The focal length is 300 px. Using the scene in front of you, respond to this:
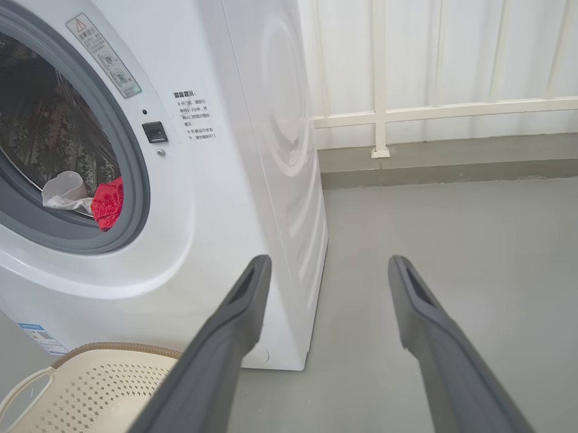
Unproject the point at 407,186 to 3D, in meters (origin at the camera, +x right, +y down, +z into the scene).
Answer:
(0.449, -0.113, 1.093)

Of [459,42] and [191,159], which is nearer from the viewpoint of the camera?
[191,159]

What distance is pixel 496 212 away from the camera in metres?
0.850

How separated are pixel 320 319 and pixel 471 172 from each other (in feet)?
2.656

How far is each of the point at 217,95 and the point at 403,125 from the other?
1157 millimetres

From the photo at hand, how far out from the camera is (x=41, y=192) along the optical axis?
53.7 centimetres

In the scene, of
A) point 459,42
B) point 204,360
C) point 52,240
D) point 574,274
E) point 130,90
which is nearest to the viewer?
point 204,360

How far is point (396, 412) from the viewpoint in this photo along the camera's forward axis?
0.444 metres

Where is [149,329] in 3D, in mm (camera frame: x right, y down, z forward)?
(-243, 199, 525)

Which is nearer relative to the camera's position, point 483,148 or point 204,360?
point 204,360

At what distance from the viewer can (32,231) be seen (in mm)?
480

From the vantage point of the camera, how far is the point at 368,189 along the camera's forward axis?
1.135 metres

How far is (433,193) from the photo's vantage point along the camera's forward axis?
39.91 inches

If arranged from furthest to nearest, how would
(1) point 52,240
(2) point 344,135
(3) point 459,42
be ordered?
(2) point 344,135, (3) point 459,42, (1) point 52,240

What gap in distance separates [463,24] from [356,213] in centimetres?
75.6

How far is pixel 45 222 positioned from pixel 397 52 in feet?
3.779

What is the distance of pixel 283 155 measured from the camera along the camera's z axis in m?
0.463

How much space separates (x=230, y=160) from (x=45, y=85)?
2.033ft

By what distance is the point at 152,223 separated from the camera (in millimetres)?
416

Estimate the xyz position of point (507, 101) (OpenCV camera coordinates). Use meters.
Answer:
(0.811, -0.434, 1.040)

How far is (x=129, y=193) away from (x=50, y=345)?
508mm

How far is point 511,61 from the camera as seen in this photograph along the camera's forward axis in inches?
39.62

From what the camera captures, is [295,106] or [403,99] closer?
[295,106]
